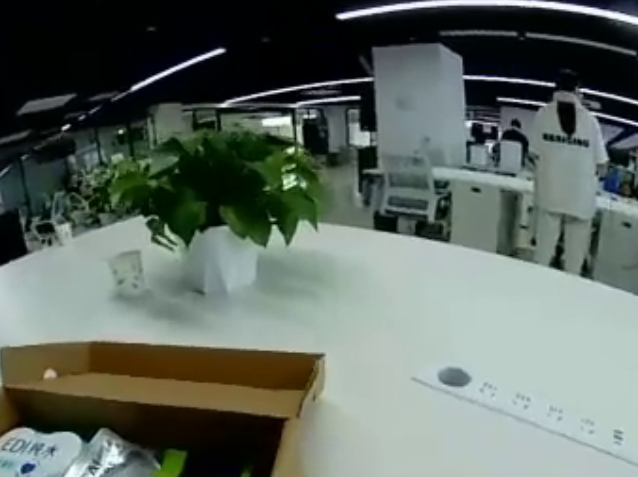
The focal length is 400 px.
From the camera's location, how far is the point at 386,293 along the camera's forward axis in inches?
26.89

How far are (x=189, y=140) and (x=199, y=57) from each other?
18.208 feet

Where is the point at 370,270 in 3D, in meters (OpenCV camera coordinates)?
(0.105, 0.063, 0.806)

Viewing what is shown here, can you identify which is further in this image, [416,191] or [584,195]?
[416,191]

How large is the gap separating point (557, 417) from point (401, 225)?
10.701ft

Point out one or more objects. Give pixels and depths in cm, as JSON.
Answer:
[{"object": "flat socket strip", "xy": [537, 402], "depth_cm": 37.2}, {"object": "potted green plant", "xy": [214, 198], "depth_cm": 63.0}]

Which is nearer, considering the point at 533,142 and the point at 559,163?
the point at 559,163

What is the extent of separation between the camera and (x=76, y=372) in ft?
1.274

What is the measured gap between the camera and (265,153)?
66.7 centimetres

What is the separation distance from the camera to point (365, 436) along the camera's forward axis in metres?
0.333

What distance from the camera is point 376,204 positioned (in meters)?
3.599

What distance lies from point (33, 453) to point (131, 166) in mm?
533

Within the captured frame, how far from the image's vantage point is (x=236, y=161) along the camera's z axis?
0.636 m

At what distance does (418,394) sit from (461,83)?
6.163 metres

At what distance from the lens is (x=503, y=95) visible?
589.7cm

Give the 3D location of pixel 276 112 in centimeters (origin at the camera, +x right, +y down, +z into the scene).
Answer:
(-62.8, -211.3, 633.4)

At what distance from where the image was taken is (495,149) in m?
5.250

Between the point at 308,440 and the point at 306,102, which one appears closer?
the point at 308,440
